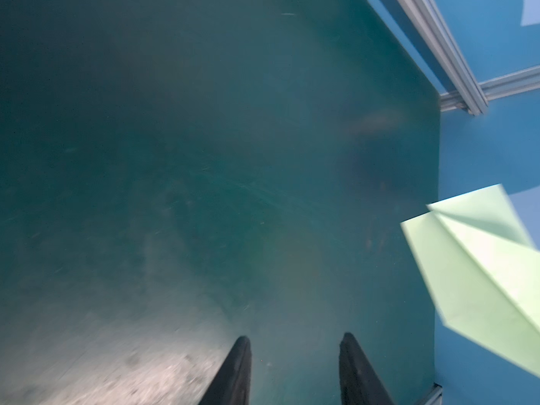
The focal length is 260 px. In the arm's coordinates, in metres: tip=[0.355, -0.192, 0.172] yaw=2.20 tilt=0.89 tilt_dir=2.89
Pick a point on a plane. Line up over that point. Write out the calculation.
Plane: at (510, 283)
Where the gripper would land: (155, 263)
Offset right in the picture: about 0.218 m
Offset up in the picture: about -0.018 m
Picture right, in the arm's axes = (cos(yaw), sin(yaw)) = (cos(2.20), sin(2.20)) = (-0.589, 0.808)
Picture up, in the arm's axes = (-sin(yaw), cos(yaw)) = (-0.808, -0.589)
Move = offset right * picture right + offset up * picture up = 0.218 * (-0.589, 0.808) + (-0.018) * (-0.808, -0.589) = (-0.114, 0.187) m
Target = tip + move = (0.355, -0.192) + (-0.114, 0.187) = (0.241, -0.005) m
Distance to move = sqrt((-0.114)^2 + 0.187^2) = 0.219 m
Lined up before moving (within 0.02 m)? 0.219 >= 0.02, so no
